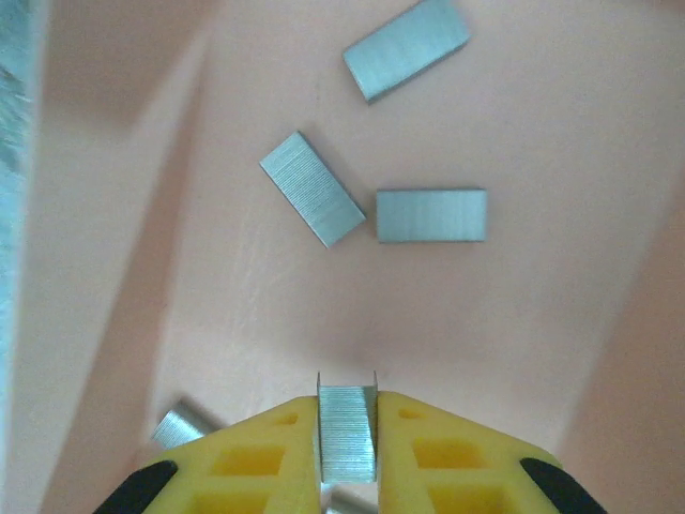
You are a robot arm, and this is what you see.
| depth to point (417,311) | 108 mm. |
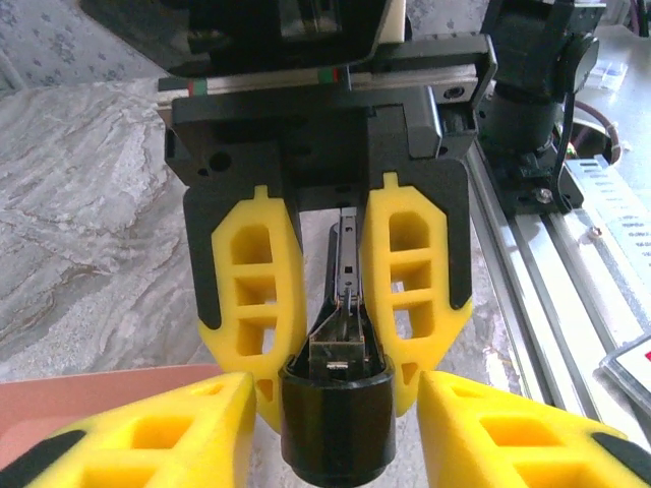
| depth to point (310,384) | 84 mm. |
